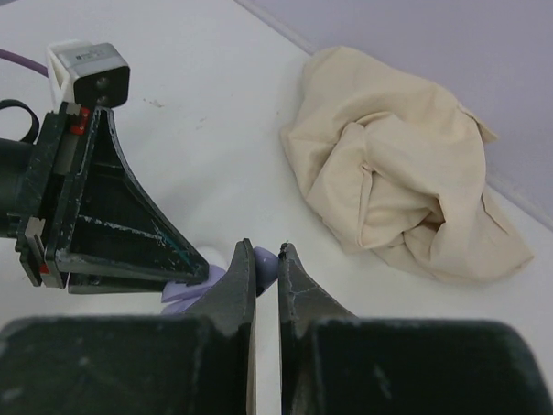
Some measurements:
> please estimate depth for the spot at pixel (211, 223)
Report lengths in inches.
The depth is 16.7 in.
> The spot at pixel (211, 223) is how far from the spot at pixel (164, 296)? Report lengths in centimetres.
Roughly 21.8 cm in a straight line.
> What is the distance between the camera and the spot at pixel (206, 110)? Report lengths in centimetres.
It's about 50.0 cm away.
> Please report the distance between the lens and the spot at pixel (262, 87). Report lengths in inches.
The spot at pixel (262, 87) sits about 21.5 in away.
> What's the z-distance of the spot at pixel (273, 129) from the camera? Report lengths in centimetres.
Around 51.3 cm.
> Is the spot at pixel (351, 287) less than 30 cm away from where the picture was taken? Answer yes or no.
No.
